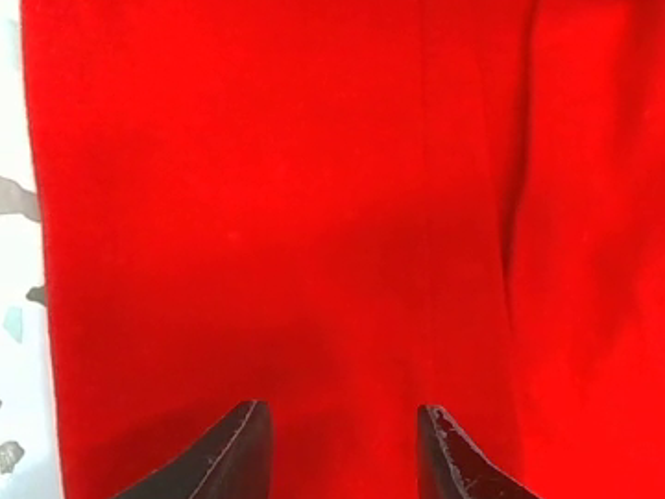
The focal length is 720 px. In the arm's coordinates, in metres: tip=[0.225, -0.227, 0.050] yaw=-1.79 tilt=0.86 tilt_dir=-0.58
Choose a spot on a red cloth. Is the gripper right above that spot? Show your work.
Red cloth: pixel (420, 126)
Going straight down, the gripper lands at: (287, 386)
Error right in the picture ≈ 0.036 m
Error up in the picture ≈ 0.067 m
Picture right, in the arm's axes = (cos(yaw), sin(yaw)) = (cos(-1.79), sin(-1.79)) = (-0.217, -0.976)
Picture up, in the arm's axes = (-sin(yaw), cos(yaw)) = (0.976, -0.217)
Move = error right · picture right + error up · picture up = 0.036 · (-0.217, -0.976) + 0.067 · (0.976, -0.217) = (0.058, -0.050) m
Goal = tip + move = (0.225, -0.227) + (0.058, -0.050) = (0.283, -0.277) m
Length of the move = √(0.058² + (-0.050)²) = 0.077 m
Lined up (within 0.02 m)? 0.077 ≥ 0.02, so no
